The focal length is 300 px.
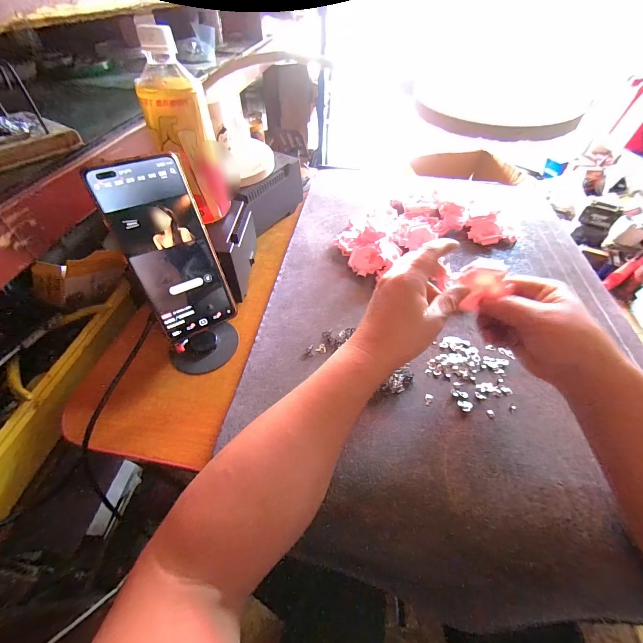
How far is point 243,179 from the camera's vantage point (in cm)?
45.5

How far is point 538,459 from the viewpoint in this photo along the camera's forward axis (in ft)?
0.946

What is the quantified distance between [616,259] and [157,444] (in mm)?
1991

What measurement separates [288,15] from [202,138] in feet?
2.363

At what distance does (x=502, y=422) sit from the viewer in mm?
311

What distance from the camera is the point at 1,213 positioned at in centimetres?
24.3

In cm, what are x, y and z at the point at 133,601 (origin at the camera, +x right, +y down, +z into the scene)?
(-11.5, 17.1, 18.0)

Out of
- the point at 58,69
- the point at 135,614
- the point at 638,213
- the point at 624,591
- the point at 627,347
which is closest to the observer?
the point at 135,614

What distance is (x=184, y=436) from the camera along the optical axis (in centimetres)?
29.9

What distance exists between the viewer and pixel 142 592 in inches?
7.15

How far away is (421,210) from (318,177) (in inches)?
10.27

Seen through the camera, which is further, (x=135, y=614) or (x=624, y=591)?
(x=624, y=591)

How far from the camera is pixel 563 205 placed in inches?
68.59

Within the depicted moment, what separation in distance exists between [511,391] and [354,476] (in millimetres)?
204

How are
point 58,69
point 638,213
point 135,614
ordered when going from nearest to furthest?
1. point 135,614
2. point 58,69
3. point 638,213

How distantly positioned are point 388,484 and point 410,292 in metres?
0.176

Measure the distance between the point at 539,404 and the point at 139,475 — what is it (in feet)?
2.086

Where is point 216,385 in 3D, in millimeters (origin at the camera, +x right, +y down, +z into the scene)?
(-120, 73, 337)

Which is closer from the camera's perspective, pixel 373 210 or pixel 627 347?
pixel 627 347

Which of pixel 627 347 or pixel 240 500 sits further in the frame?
pixel 627 347

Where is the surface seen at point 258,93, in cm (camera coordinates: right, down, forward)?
(-21.6, -78.2, 101.4)

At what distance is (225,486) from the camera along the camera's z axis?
8.20 inches

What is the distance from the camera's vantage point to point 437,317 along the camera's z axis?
264 mm
